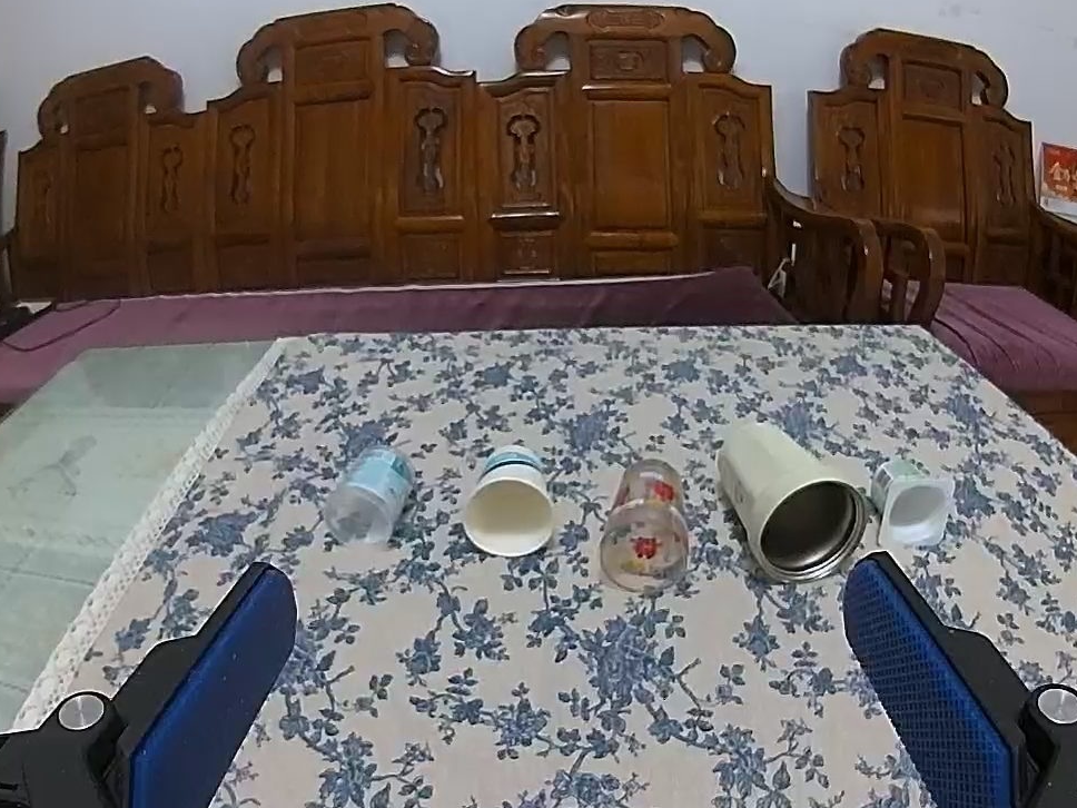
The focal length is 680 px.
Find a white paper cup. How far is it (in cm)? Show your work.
Position in the image: (507, 516)
Edges: (466, 501), (551, 501)
Size in pixels = 551 − 466 = 85 px
Physical size ≈ 6.5 cm
Depth = focal length × physical size ÷ size in pixels = 680 × 6.5 ÷ 85 = 52.0 cm
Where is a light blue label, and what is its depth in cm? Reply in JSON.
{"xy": [384, 471], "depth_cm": 54.7}
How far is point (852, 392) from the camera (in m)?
0.789
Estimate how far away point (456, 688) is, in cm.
40.5
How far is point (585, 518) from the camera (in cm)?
57.5
